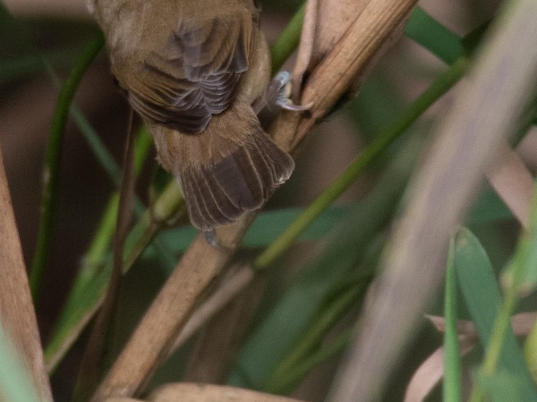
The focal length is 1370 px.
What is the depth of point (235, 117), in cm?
54.3
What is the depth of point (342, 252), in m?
0.545
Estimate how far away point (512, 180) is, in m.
0.480
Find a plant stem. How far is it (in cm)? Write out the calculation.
Pixel: (361, 162)
Edge pixels: (255, 268), (468, 59)
Size in pixels = √((468 - 255)² + (268 - 59)²) = 298 px
True size ≈ 10.0 cm
Depth = focal length · true size / size in pixels = 1370 · 10.0 / 298 = 46.0 cm
